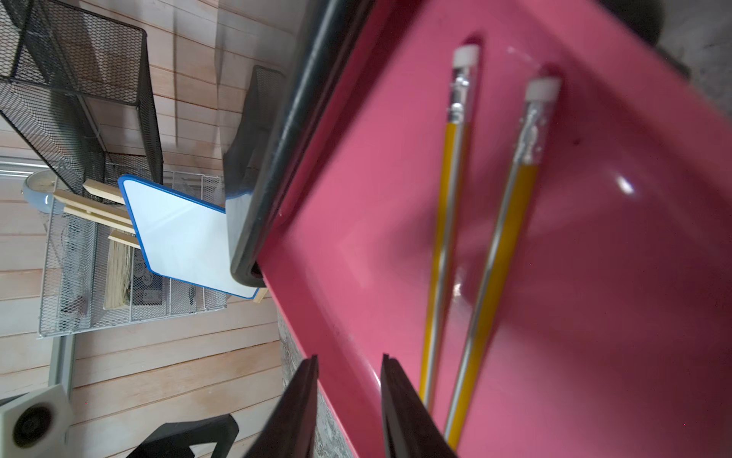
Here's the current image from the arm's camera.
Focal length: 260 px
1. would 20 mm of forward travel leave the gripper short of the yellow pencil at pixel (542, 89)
No
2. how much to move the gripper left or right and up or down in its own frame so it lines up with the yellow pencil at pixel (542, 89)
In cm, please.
right 4.6 and up 8.8
